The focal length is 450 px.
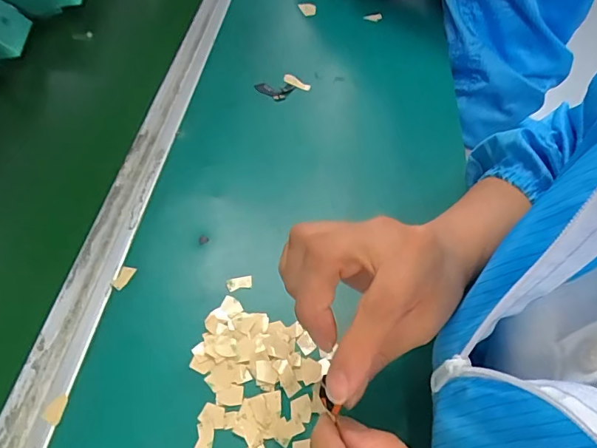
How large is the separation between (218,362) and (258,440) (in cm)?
6.0

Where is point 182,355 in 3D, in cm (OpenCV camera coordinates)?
(-8.3, 9.4, 32.3)

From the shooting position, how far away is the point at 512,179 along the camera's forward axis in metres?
0.333

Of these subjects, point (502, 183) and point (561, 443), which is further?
point (502, 183)

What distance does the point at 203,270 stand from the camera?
1.211 feet

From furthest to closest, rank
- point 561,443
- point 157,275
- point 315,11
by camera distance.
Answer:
1. point 315,11
2. point 157,275
3. point 561,443

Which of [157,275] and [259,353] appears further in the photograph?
[157,275]

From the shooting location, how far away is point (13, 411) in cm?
30.0

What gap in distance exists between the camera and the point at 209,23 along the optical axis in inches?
23.44

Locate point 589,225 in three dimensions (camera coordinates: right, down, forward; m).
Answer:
(0.113, 0.001, 0.170)

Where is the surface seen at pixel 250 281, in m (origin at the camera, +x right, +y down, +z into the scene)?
(-0.038, 0.046, 0.362)

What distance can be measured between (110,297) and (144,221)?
0.076 meters

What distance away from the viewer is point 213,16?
23.83 inches

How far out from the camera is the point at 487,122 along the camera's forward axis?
2.218ft

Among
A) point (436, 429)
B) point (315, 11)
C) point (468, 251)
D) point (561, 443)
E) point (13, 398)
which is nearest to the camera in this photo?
point (561, 443)

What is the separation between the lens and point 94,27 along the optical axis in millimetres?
805

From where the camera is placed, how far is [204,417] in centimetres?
30.0

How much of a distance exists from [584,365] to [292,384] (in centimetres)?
18.6

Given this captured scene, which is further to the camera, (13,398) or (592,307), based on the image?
(13,398)

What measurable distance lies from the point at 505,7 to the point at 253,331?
56.1cm

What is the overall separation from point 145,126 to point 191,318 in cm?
22.4

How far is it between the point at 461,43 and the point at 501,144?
0.343 m

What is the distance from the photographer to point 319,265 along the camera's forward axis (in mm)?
194
